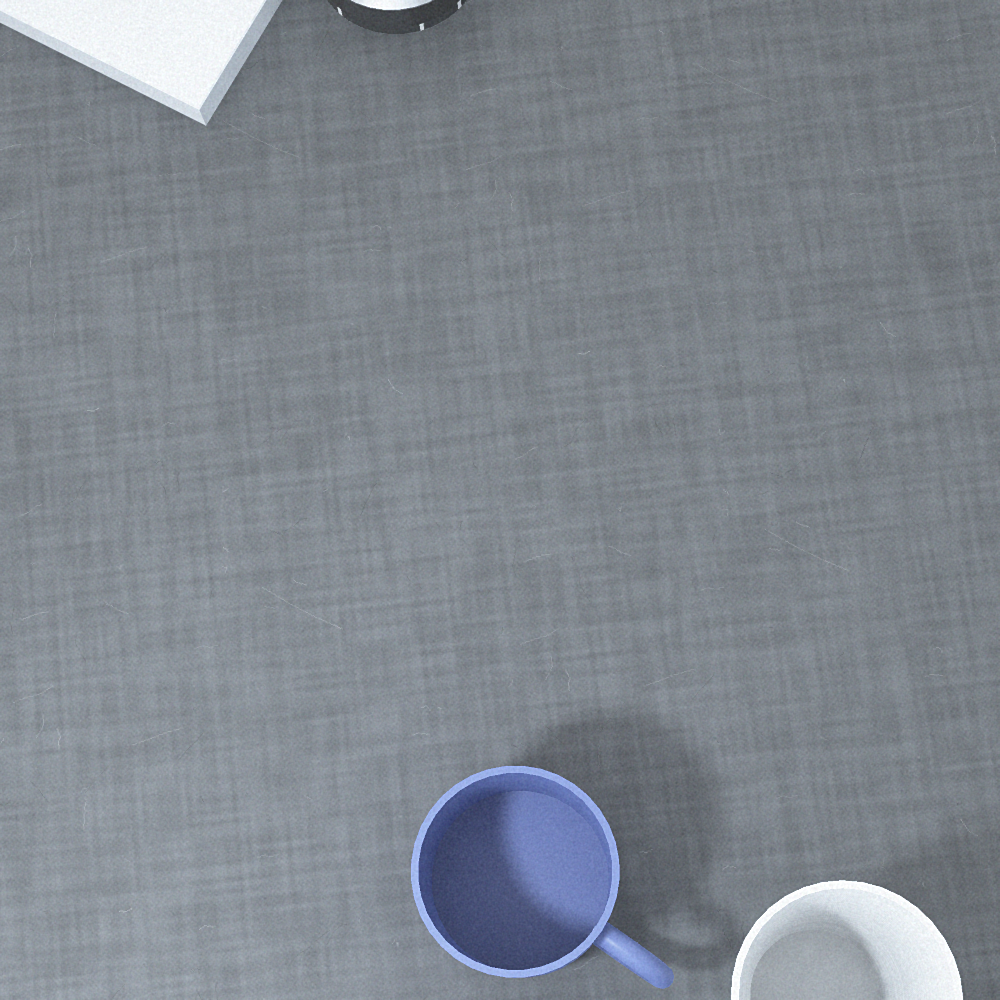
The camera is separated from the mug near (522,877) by 91.5 cm.
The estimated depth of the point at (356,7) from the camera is 99.4 cm.
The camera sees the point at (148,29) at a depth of 100.1 cm.
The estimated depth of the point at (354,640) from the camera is 94.7 cm.
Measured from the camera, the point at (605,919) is 83.0 cm away.
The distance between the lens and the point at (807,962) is 90.2 cm.
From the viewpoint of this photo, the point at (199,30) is 100.0 cm away.
